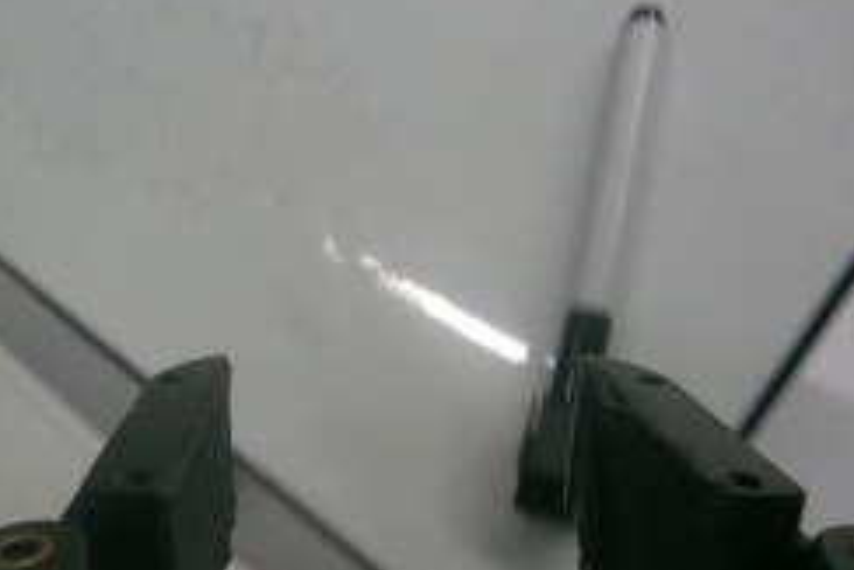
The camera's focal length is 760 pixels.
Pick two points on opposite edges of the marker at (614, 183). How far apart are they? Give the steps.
Actual size: about 12.7 cm
Endpoints: (537, 512), (657, 5)
Apparent size = sqrt((657 - 537)^2 + (512 - 5)^2) = 521 px
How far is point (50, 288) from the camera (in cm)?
24.0
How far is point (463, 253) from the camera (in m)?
0.188
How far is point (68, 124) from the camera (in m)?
0.257
